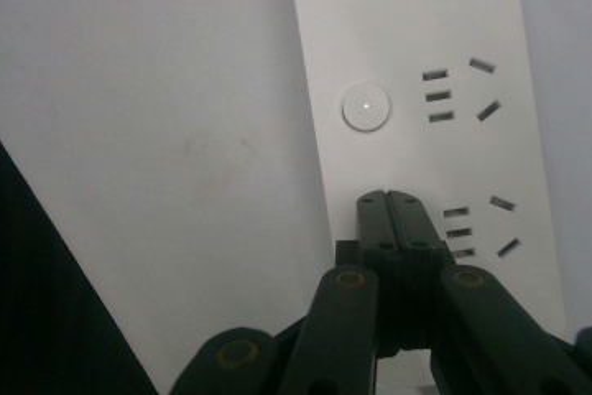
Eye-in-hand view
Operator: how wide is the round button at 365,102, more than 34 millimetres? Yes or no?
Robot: No
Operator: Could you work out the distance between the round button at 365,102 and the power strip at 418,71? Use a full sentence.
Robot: Measured in 3D, the distance from the round button at 365,102 to the power strip at 418,71 is 19 millimetres.
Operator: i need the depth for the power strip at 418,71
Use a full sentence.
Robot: As far as I can tell, the power strip at 418,71 is 108 millimetres from the camera.
